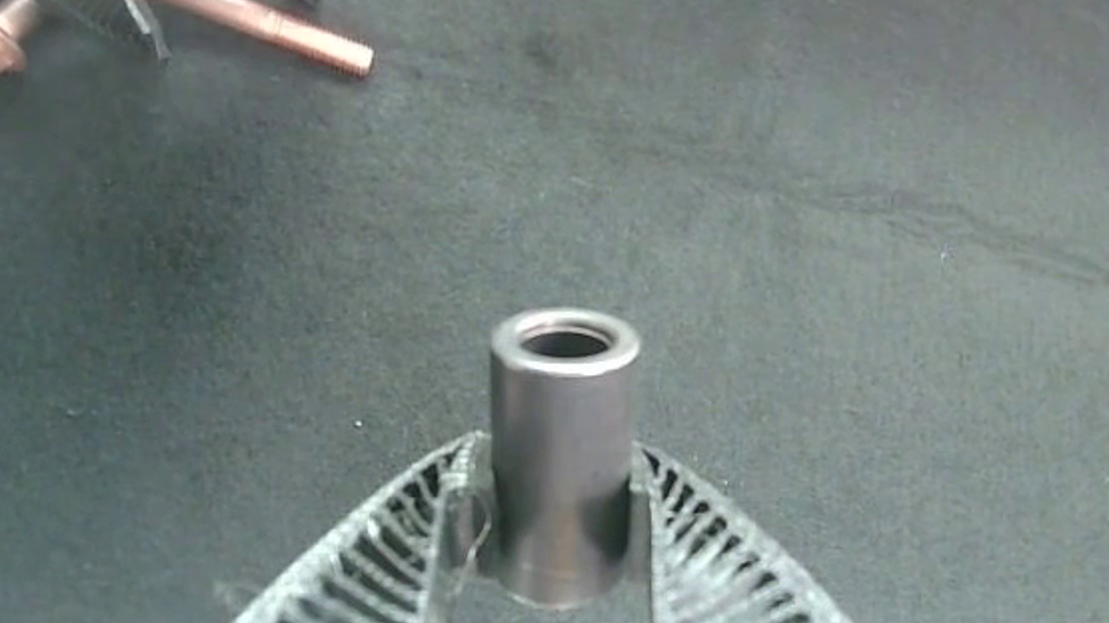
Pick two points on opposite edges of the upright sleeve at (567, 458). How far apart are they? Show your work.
Real size ≈ 1.9 cm
Edge pixels: (492, 454), (631, 462)
Size in pixels = √((631 - 492)² + (462 - 454)²) = 139 px
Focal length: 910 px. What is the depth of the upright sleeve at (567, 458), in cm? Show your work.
Distance from the camera = focal length · real size / size in pixels = 910 · 1.9 / 139 = 12.4 cm
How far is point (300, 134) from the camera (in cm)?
26.7
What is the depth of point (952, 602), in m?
0.274
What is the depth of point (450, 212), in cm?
27.2
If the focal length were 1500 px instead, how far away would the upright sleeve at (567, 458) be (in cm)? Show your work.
Distance from the camera = focal length · real size / size in pixels = 1500 · 1.9 / 139 = 20.5 cm
